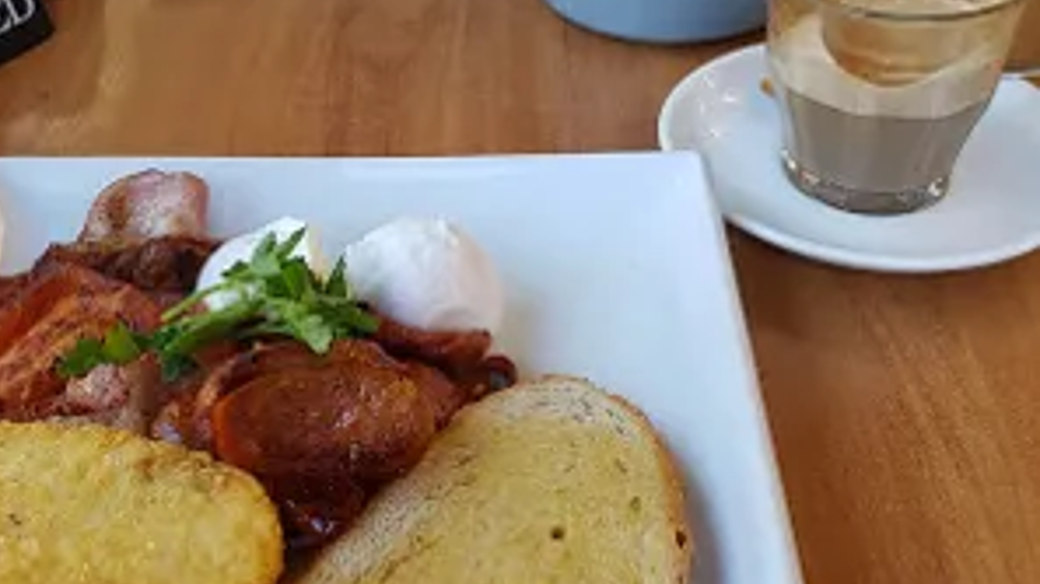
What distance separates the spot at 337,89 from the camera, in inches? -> 31.9 in
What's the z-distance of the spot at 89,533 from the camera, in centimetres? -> 59.3 cm
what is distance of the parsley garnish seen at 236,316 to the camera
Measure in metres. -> 0.633 m
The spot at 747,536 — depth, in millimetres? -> 593 mm
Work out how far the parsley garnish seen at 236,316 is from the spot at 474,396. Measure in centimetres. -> 8.0 cm
